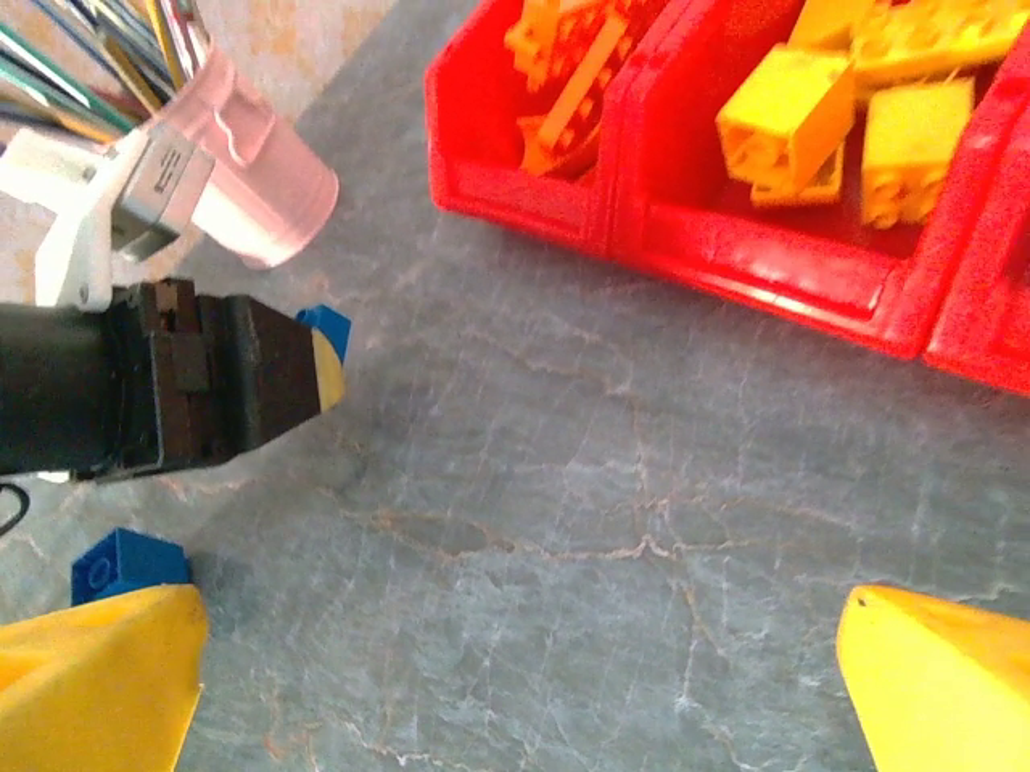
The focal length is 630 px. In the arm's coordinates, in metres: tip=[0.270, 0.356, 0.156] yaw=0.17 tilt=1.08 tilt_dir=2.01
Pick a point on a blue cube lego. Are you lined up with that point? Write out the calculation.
Blue cube lego: at (131, 562)
Spot straight below the gripper: (716, 700)
Offset right in the picture ≈ -0.257 m
Offset up in the picture ≈ 0.067 m
Picture right, in the arm's axes = (cos(yaw), sin(yaw)) = (cos(0.17), sin(0.17)) = (0.986, 0.169)
Picture up, in the arm's axes = (-sin(yaw), cos(yaw)) = (-0.169, 0.986)
Move = offset right × picture right + offset up × picture up = -0.257 × (0.986, 0.169) + 0.067 × (-0.169, 0.986) = (-0.265, 0.023) m
Goal = tip + move = (0.270, 0.356) + (-0.265, 0.023) = (0.005, 0.379) m
Distance to move = √((-0.265)² + 0.023²) = 0.266 m
Lined up (within 0.02 m)? 0.266 ≥ 0.02, so no
